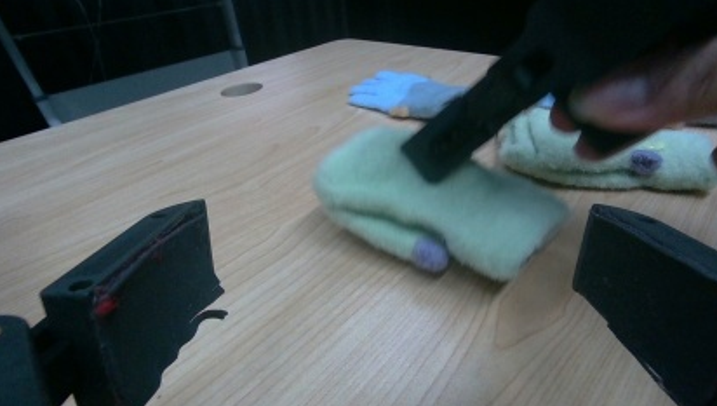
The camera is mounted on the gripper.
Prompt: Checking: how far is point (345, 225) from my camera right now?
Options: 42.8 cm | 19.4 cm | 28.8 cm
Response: 19.4 cm

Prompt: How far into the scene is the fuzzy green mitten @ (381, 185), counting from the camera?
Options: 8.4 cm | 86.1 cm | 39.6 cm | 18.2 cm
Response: 18.2 cm

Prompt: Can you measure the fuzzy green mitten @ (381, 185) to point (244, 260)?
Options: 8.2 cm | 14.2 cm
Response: 8.2 cm

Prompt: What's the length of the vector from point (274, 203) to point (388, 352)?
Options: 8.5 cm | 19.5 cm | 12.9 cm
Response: 12.9 cm

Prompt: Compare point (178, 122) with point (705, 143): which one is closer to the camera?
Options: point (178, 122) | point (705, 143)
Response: point (705, 143)

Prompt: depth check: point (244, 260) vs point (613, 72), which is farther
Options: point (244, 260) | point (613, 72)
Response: point (244, 260)

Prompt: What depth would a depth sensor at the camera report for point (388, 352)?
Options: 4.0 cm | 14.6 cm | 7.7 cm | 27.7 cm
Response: 14.6 cm

